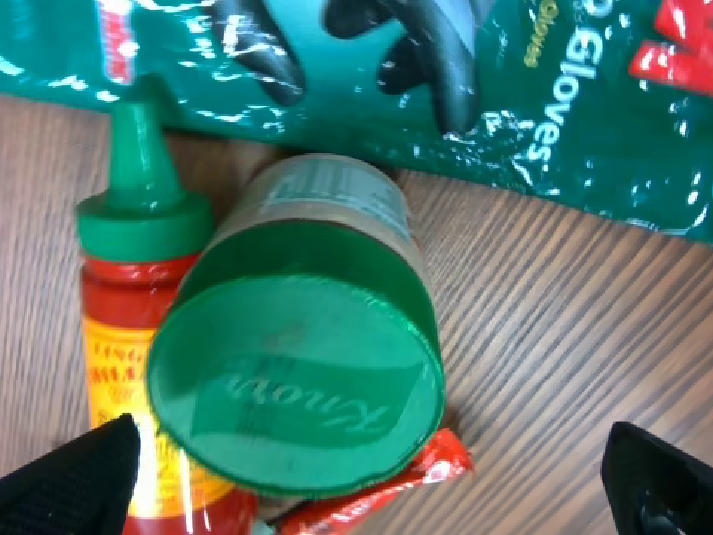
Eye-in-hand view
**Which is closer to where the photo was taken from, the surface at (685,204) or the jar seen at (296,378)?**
jar seen at (296,378)

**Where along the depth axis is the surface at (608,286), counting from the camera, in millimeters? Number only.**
187

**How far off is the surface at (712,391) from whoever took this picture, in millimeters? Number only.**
211

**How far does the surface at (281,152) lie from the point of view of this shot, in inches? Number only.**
6.6

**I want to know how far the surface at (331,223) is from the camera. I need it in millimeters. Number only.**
104

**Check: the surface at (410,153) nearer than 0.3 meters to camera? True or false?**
True

